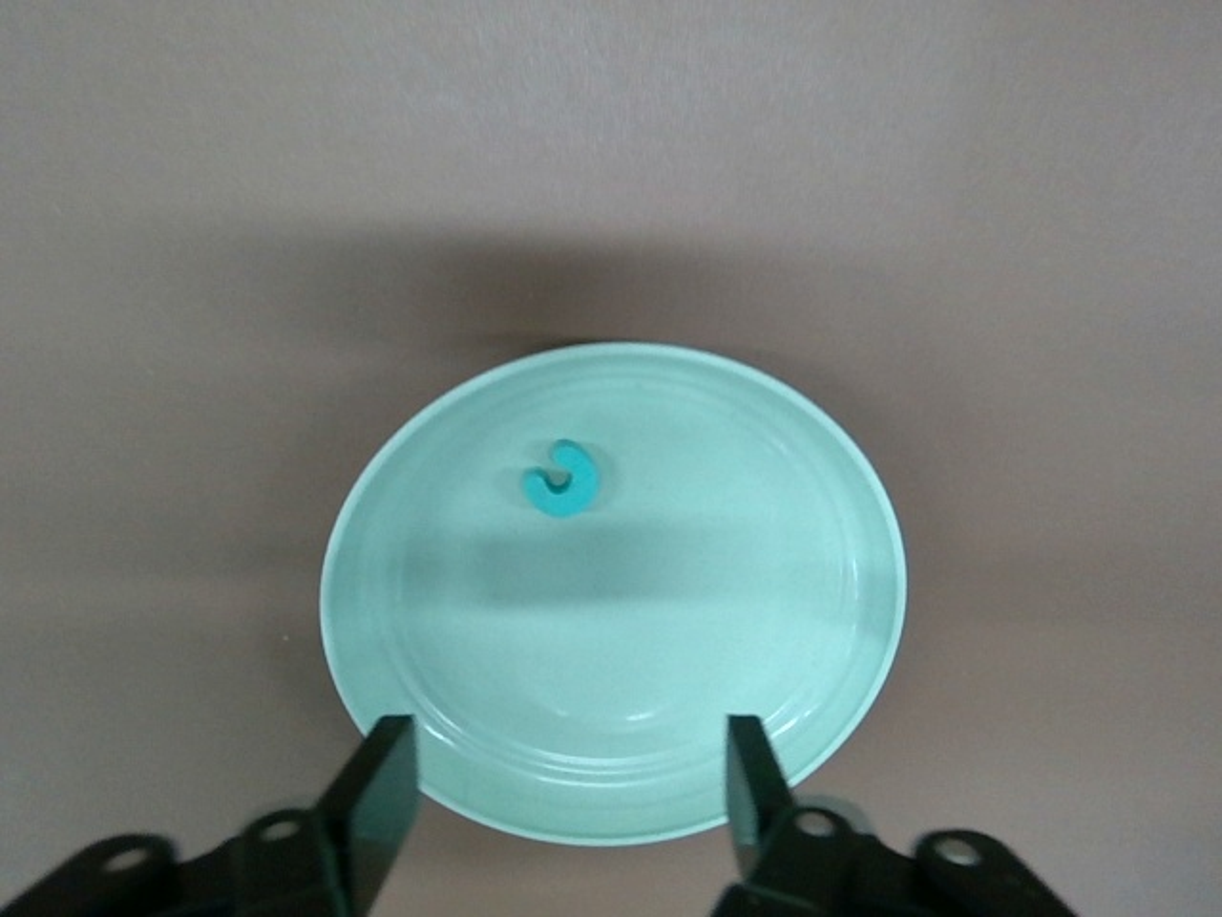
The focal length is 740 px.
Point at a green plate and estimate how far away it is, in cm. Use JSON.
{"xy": [569, 648], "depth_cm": 27.7}
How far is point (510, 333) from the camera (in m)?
0.239
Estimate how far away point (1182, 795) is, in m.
0.337
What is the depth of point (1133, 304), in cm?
25.0
